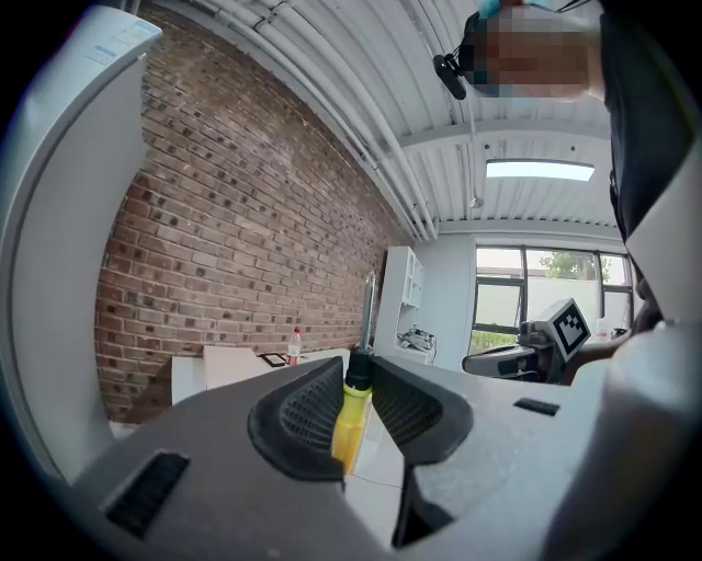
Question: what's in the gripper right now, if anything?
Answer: A yellow and black screwdriver

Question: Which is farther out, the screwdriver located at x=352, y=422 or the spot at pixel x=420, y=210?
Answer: The more distant is the spot at pixel x=420, y=210.

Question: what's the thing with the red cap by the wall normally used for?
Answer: It's a bottle, used for holding a drink.

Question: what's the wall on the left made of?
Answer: Brick

